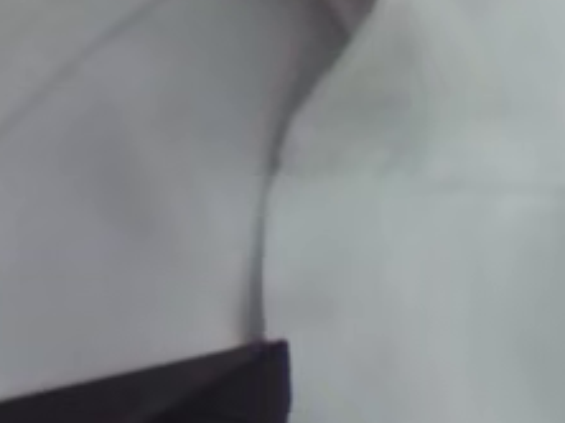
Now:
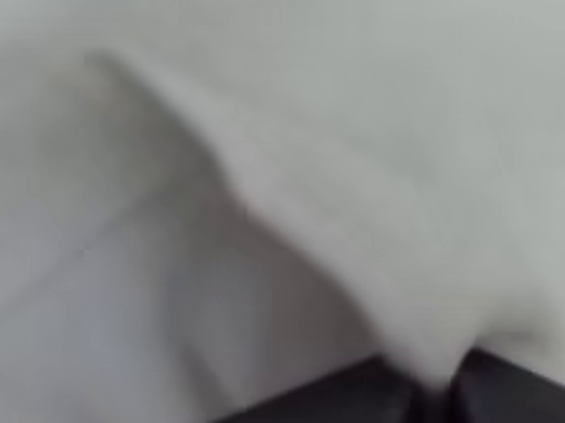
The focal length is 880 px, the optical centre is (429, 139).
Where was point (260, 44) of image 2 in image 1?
out of view
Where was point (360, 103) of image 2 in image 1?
out of view
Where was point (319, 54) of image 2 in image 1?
out of view
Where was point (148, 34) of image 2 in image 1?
out of view
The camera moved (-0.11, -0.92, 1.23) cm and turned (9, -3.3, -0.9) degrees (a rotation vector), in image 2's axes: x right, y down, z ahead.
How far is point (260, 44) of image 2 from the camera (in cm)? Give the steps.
In image 1: out of view, so can't triangulate
Estimated depth ≈ 15.2 cm
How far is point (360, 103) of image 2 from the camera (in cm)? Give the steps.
In image 1: out of view, so can't triangulate
Estimated depth ≈ 16.1 cm
